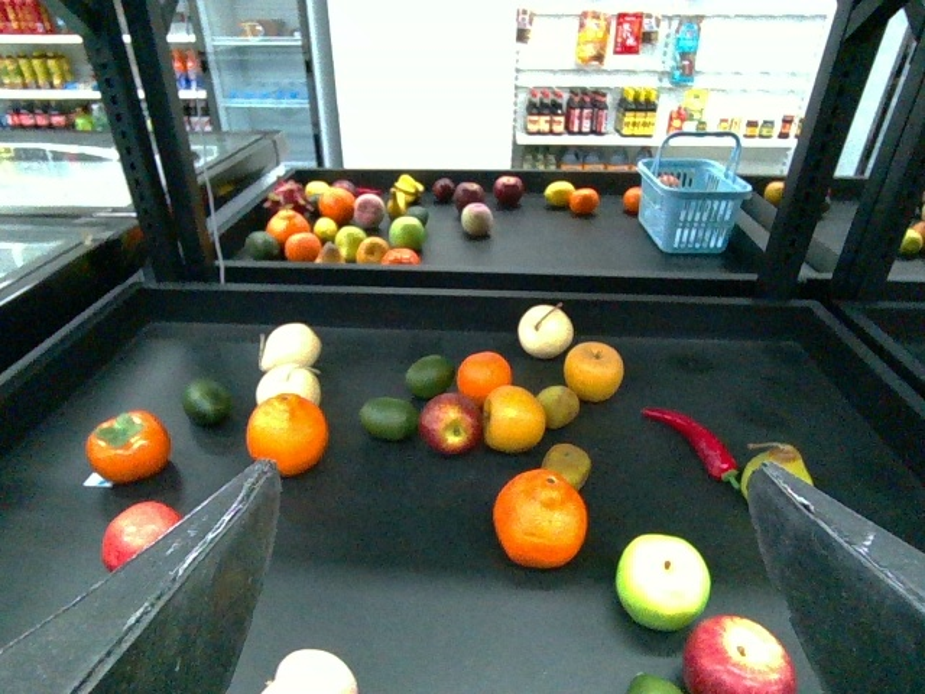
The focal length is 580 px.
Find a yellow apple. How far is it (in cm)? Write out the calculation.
Location: (591, 370)
Edge pixels: (594, 341), (594, 402)
Size in pixels = 402 − 341 = 61 px
Actual size ≈ 9.2 cm
Distance from the camera = focal length × actual size ÷ size in pixels = 580 × 9.2 ÷ 61 = 87.5 cm
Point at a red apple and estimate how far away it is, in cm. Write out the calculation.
Location: (451, 422)
Edge pixels: (419, 423), (480, 423)
Size in pixels = 480 − 419 = 61 px
Actual size ≈ 7.7 cm
Distance from the camera = focal length × actual size ÷ size in pixels = 580 × 7.7 ÷ 61 = 73.2 cm
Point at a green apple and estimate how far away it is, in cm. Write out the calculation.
Location: (662, 581)
Edge pixels: (614, 582), (711, 582)
Size in pixels = 711 − 614 = 97 px
Actual size ≈ 8.7 cm
Distance from the camera = focal length × actual size ÷ size in pixels = 580 × 8.7 ÷ 97 = 52.0 cm
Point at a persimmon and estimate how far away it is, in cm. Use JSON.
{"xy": [127, 444], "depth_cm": 67.1}
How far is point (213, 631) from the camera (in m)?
0.08
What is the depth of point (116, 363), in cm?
93.2
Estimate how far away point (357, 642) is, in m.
0.53
